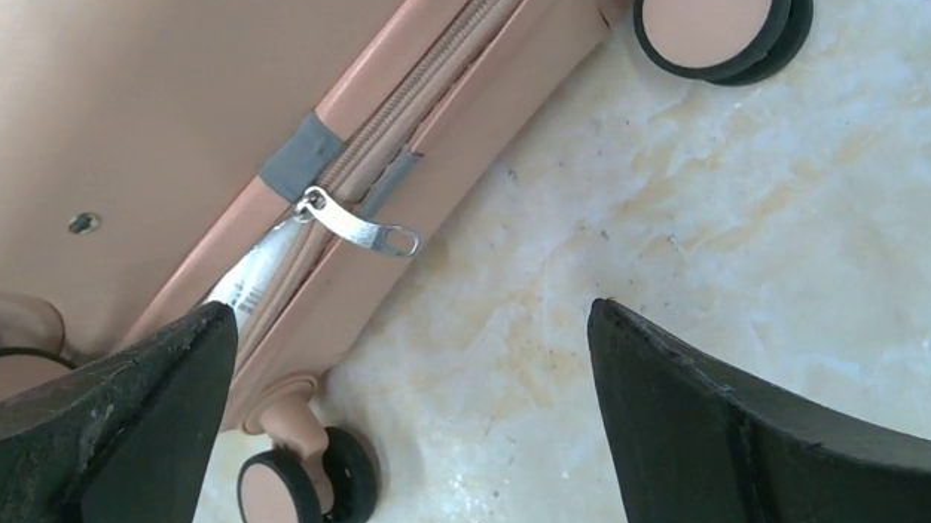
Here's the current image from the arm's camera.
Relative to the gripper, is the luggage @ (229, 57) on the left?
Yes
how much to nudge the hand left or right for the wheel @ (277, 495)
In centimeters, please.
7.0 centimeters left
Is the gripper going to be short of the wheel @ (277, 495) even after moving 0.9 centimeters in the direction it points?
Yes
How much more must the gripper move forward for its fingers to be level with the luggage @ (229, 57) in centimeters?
8.1 centimeters
